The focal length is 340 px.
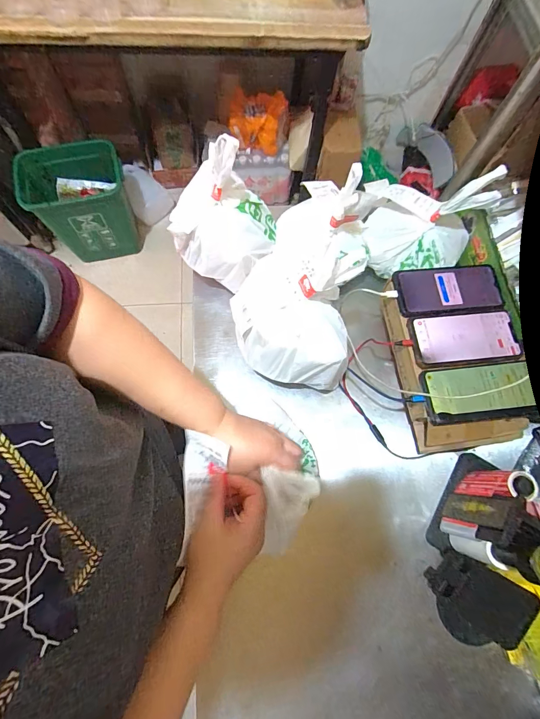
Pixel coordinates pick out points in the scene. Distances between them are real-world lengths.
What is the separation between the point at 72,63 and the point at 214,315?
4.563 feet

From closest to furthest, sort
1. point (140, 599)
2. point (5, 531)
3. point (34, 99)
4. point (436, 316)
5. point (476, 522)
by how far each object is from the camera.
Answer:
point (5, 531), point (140, 599), point (476, 522), point (436, 316), point (34, 99)

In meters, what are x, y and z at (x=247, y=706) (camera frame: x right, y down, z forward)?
(-0.028, 0.442, 0.435)

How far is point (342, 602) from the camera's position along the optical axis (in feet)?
1.557

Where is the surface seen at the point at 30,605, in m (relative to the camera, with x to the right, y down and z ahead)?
(-0.127, 0.131, 0.182)

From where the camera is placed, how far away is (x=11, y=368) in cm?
21.6

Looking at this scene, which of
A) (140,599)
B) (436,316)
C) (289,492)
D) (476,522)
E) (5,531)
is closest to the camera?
(5,531)

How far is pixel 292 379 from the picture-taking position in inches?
20.14

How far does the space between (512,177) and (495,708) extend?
77.0cm

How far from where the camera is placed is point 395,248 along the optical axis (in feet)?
1.868

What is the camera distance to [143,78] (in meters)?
1.354

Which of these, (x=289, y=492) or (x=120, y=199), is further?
(x=120, y=199)

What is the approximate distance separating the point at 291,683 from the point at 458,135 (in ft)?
6.277

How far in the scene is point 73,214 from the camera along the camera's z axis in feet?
4.100

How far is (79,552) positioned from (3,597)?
43 mm

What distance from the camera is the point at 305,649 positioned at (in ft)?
1.492

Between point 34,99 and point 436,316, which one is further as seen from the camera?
point 34,99

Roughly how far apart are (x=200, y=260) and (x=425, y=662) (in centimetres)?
66.2

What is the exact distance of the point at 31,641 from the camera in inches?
6.86

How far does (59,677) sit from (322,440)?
430 millimetres

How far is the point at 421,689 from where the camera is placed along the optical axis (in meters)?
0.450

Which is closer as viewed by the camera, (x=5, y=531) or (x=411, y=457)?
(x=5, y=531)

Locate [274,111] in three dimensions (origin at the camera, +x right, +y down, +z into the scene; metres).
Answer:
(0.018, -0.898, 1.236)
